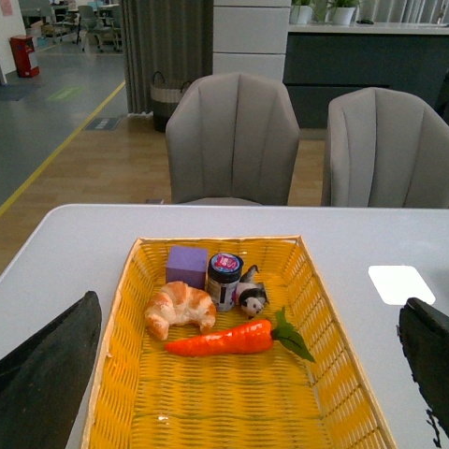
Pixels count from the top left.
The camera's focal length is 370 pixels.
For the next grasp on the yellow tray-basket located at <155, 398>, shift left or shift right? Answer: left
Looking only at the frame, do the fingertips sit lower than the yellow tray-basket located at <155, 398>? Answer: no
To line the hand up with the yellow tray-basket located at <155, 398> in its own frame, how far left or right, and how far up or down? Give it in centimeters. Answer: 7.4 to the left, 31.4 down
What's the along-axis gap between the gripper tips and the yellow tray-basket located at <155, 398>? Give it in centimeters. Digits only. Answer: 19.7
